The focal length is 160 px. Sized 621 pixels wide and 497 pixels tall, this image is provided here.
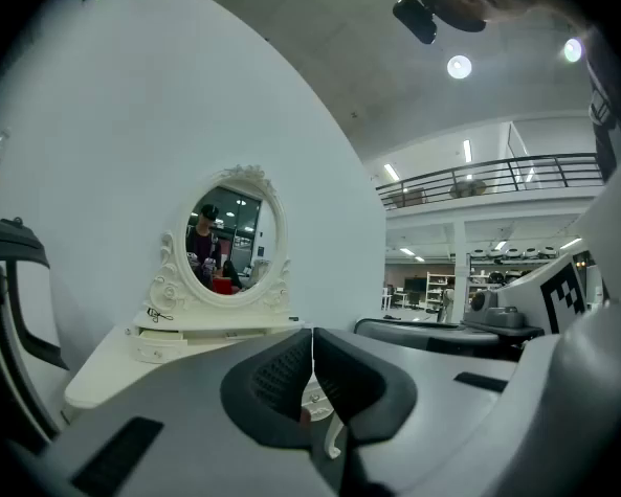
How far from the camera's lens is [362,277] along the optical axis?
152.0 centimetres

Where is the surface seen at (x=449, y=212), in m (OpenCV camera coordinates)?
(3.066, -0.809, 2.806)

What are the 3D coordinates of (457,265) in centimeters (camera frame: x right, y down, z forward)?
(326.8, 35.2, 278.3)

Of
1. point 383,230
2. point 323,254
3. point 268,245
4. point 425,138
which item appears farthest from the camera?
point 425,138

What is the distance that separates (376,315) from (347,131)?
17.139 ft

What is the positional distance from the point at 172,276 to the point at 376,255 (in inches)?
72.19

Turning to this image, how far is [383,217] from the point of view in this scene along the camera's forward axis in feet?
6.669

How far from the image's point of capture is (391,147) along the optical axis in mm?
3847

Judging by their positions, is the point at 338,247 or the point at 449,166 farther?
the point at 449,166

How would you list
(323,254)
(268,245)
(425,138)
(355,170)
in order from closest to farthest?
(268,245) < (323,254) < (355,170) < (425,138)

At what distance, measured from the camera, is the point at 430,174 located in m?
3.471

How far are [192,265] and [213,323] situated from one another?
10.58 inches

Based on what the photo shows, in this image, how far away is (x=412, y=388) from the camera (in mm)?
40

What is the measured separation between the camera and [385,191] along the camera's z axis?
4.253 meters

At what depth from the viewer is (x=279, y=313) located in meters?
0.832

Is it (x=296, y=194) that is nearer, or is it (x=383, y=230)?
(x=296, y=194)

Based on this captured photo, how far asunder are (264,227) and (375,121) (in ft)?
16.821

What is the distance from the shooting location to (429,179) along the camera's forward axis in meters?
3.552

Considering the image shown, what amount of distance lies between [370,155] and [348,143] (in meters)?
3.525

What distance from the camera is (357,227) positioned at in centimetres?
149.1

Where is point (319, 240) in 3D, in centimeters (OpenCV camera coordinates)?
(6.5, -5.9, 110.2)

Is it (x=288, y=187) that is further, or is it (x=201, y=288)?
(x=288, y=187)

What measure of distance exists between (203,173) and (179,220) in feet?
0.801
